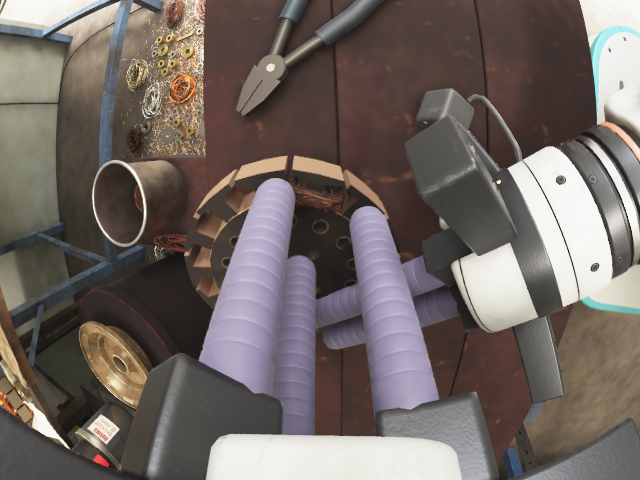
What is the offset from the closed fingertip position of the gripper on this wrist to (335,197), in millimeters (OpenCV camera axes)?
(11, -14, 10)

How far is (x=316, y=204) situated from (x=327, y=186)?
0.95 inches

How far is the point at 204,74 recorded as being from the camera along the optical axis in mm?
205

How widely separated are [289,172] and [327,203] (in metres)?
0.03

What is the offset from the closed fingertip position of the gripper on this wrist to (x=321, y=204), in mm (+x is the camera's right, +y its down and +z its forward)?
(3, -10, 9)

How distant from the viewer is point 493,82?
167 millimetres

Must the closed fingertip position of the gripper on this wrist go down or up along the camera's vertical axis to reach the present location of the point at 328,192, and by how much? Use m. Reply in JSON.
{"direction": "up", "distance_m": 0.019}

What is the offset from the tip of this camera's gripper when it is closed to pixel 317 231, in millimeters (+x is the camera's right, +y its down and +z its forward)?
(1, 3, 28)

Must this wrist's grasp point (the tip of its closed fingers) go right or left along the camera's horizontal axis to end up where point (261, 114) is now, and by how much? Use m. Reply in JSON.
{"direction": "left", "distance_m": 0.042}

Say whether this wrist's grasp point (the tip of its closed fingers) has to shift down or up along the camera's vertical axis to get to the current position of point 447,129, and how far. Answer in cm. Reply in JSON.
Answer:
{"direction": "up", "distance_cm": 2.2}

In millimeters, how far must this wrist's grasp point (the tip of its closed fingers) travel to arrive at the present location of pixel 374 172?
86

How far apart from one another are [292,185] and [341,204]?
0.093ft

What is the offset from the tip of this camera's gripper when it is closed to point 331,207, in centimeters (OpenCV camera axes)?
(0.9, -0.9, 1.1)

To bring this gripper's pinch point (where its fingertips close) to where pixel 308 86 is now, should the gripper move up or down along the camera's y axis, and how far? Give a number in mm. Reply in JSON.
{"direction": "up", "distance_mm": 104}

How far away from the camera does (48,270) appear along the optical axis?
2.714 ft

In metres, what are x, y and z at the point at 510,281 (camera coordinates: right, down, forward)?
(0.069, 0.015, 0.092)

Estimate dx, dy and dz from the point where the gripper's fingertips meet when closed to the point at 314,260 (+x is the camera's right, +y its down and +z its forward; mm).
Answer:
(-1, 20, 41)

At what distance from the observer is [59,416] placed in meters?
0.41

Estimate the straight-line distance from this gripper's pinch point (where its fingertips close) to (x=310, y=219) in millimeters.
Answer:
24

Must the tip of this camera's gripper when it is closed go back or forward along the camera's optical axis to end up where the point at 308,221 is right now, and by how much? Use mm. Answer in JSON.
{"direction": "forward", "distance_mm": 24}
